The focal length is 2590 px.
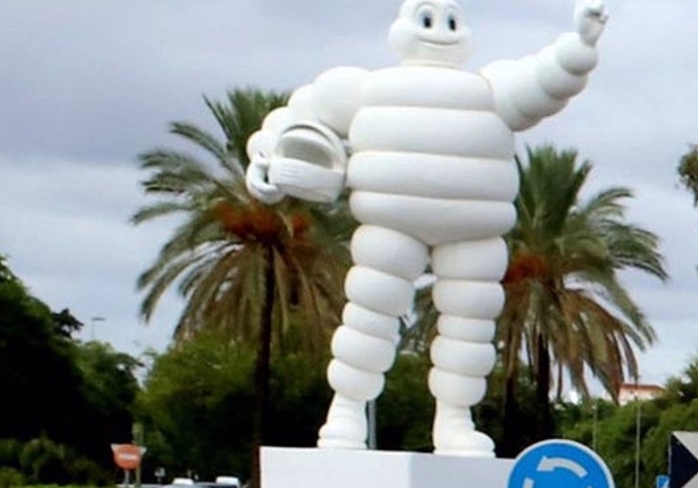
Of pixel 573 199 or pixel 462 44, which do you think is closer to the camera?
pixel 462 44

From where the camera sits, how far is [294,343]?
67.5 m

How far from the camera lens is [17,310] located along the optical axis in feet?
263

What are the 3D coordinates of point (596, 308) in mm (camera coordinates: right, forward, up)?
(4703, 48956, -1230)

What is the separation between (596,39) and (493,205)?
8.18ft

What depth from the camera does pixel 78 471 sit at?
5501 centimetres

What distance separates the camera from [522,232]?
162 feet

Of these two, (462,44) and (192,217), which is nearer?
(462,44)

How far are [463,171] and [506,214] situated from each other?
1.14 meters

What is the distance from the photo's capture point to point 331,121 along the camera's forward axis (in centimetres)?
3355

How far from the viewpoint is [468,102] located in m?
32.2

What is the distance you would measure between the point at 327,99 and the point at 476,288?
10.2 feet

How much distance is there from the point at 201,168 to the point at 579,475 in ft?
113

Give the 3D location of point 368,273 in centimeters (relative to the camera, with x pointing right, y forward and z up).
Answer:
(25, 3326, -37)

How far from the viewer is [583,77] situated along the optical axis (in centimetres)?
3246

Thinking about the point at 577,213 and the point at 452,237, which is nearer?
the point at 452,237

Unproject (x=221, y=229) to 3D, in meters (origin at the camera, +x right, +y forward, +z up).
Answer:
(-2.37, 48.33, 0.27)

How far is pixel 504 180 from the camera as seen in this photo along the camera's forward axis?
32852 mm

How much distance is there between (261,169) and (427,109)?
3495 millimetres

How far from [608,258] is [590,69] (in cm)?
1703

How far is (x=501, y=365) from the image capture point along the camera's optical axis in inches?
2151
